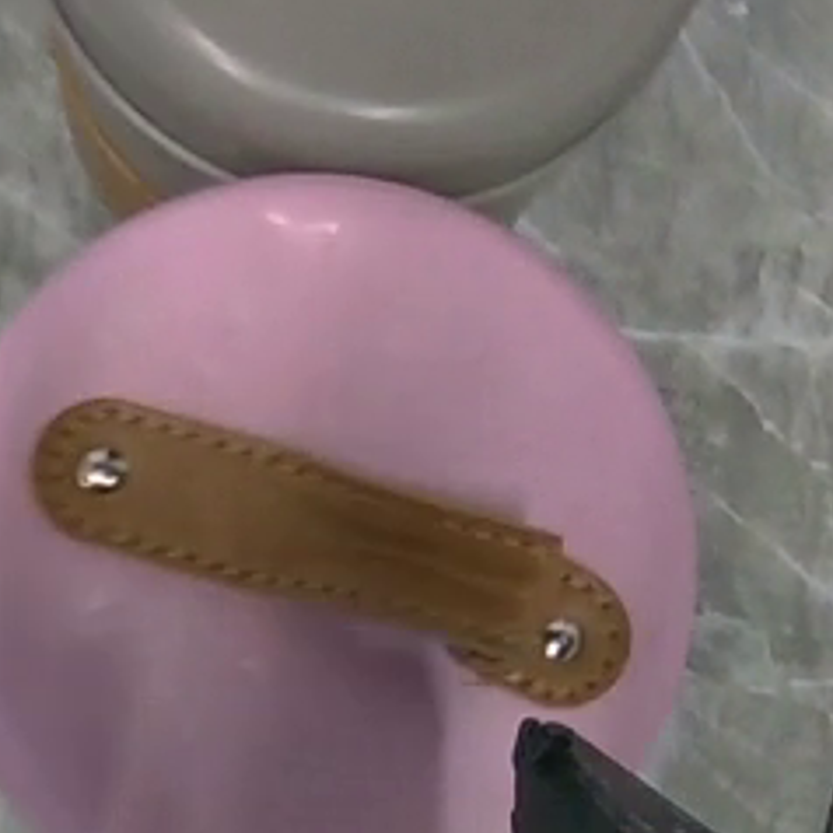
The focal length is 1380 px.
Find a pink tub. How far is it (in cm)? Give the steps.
Location: (281, 365)
Edge pixels: (31, 824), (584, 298)
Size in the image = √((584 − 31)² + (824 − 298)²) = 763 px
True size ≈ 10.2 cm
Depth = focal length × true size ÷ size in the image = 1380 × 10.2 ÷ 763 = 18.4 cm
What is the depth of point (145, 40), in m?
0.190
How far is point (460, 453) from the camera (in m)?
0.182
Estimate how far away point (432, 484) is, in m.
0.181
